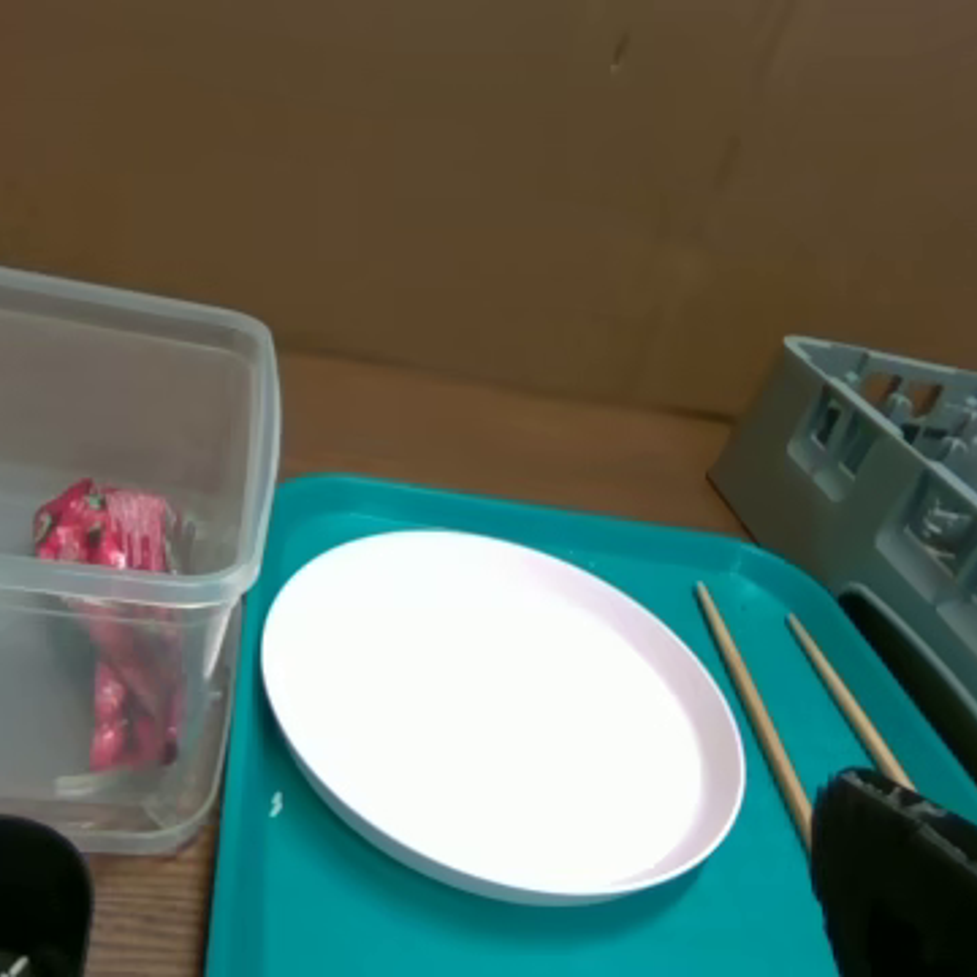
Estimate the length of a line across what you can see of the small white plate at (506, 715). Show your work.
True size ≈ 18.1 cm
Edges: (272, 606), (726, 833)
Size in the image = √((726 − 272)² + (833 − 606)²) = 508 px
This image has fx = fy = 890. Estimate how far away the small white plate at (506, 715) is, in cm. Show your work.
Depth = focal length × true size ÷ size in the image = 890 × 18.1 ÷ 508 = 31.7 cm
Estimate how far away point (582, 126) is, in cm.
55.5
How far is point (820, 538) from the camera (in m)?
0.478
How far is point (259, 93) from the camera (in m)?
0.524
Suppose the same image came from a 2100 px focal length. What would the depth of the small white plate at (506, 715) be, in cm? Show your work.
Depth = focal length × true size ÷ size in the image = 2100 × 18.1 ÷ 508 = 74.8 cm
